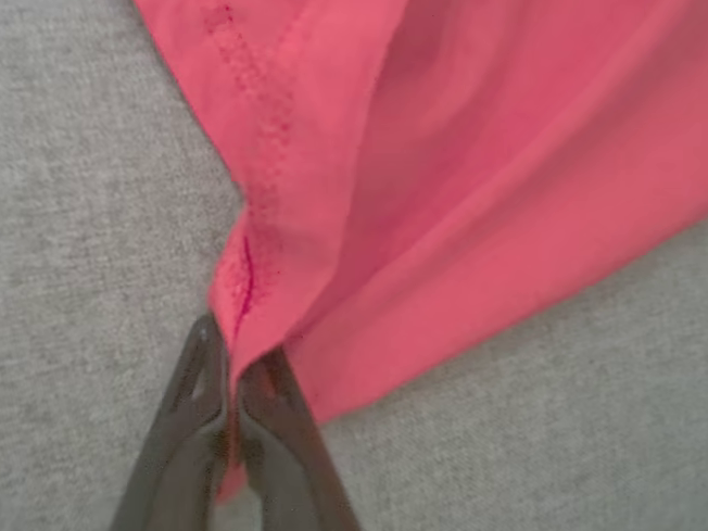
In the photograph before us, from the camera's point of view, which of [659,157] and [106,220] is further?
[659,157]

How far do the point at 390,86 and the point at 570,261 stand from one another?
0.198 feet

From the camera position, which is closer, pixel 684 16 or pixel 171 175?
pixel 171 175

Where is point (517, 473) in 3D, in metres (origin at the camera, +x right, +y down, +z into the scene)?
(0.037, 0.049, 0.133)

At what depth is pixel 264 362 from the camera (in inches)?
3.53

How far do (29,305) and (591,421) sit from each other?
13.3 cm

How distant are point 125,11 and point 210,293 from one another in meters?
0.061

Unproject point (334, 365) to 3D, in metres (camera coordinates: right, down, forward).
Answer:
(-0.004, 0.021, 0.110)

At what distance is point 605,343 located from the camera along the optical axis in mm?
147

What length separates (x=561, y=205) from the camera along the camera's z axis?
0.138 meters

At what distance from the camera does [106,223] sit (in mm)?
93

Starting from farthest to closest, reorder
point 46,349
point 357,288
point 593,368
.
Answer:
point 593,368 > point 357,288 > point 46,349

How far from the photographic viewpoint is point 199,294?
99 mm

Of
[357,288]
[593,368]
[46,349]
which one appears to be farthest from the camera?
[593,368]

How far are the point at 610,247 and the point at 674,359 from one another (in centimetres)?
4.1

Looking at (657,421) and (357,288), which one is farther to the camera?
(657,421)

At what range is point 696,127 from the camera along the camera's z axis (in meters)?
0.160

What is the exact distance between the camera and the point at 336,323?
110 mm

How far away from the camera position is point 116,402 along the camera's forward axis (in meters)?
0.090

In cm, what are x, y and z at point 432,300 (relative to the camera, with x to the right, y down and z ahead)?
(1.6, 0.8, 12.2)

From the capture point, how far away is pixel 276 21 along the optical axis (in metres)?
0.108

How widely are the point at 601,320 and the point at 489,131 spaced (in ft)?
0.183

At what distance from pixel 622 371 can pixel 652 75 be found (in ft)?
0.246
